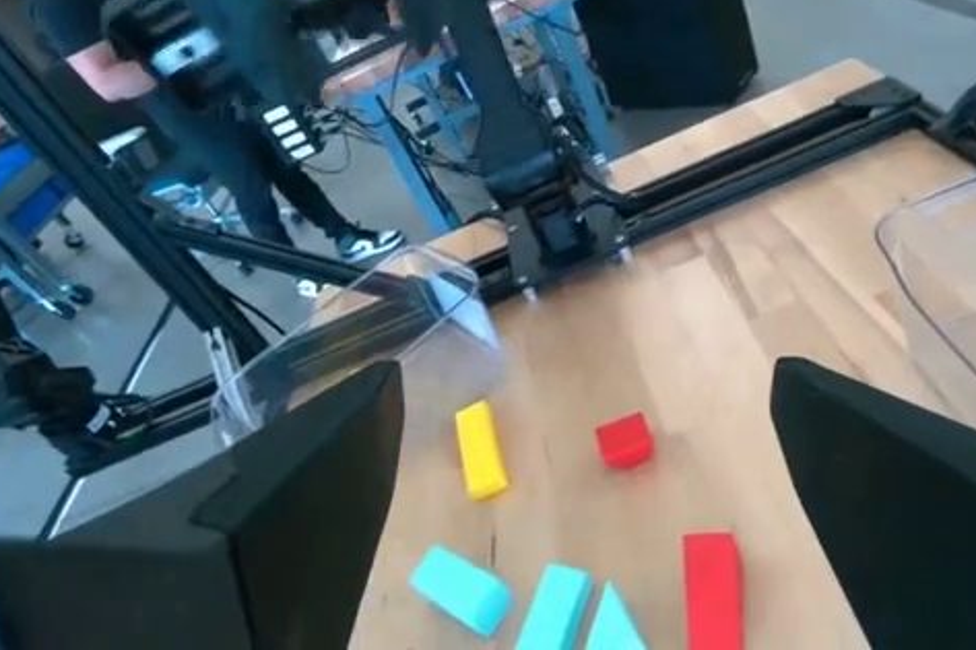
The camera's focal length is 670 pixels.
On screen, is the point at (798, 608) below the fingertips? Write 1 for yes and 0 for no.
1

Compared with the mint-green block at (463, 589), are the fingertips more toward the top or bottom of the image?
top

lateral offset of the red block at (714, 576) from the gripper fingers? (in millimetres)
right 94

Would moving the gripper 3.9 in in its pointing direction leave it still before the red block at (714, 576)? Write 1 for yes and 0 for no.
1

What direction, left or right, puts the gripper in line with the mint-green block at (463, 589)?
left

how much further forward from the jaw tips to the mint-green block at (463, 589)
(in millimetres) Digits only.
239

